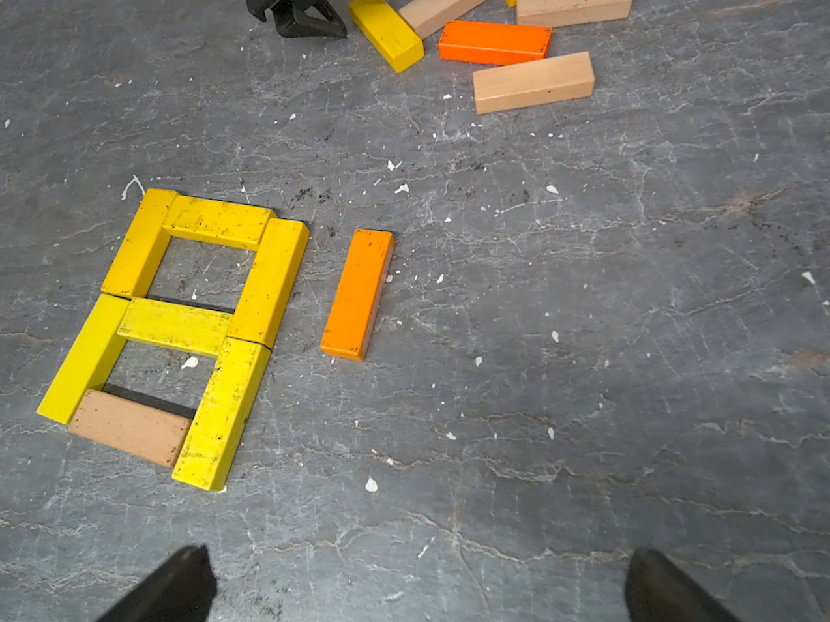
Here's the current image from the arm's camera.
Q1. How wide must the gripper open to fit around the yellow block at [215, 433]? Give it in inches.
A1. 1.3

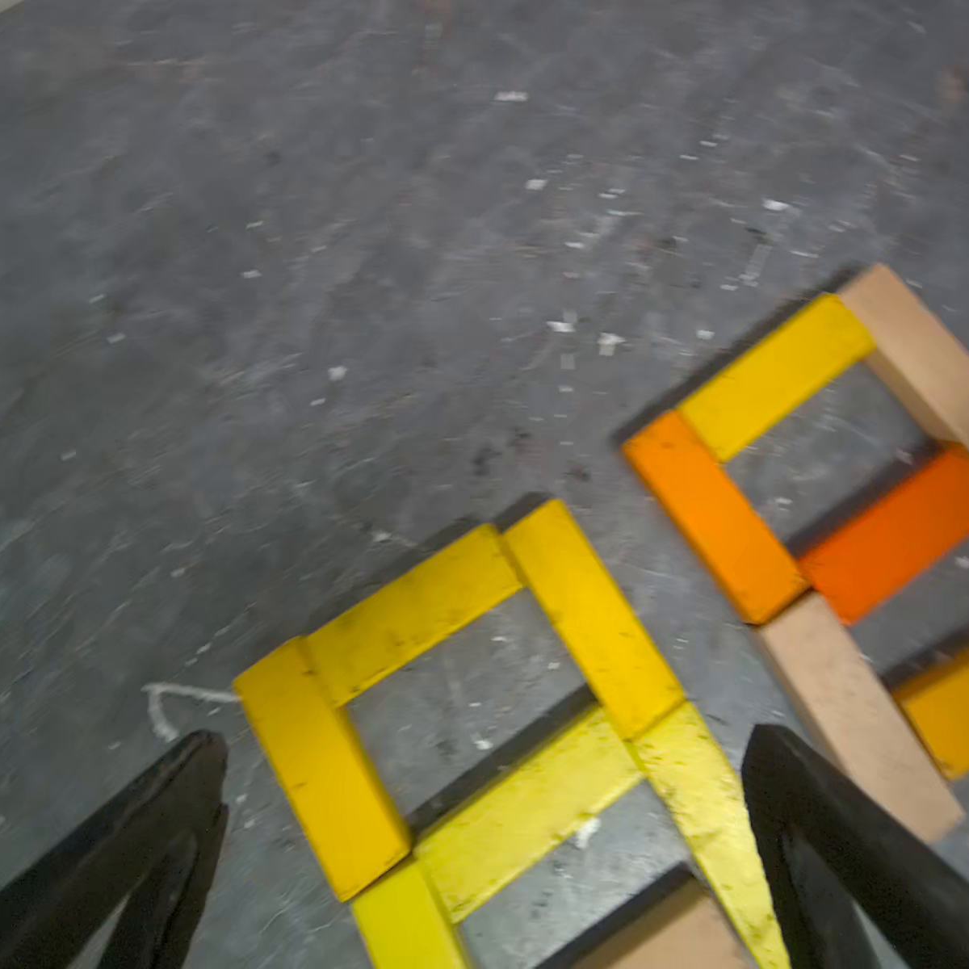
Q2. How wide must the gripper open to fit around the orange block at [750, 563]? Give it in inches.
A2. 1.2

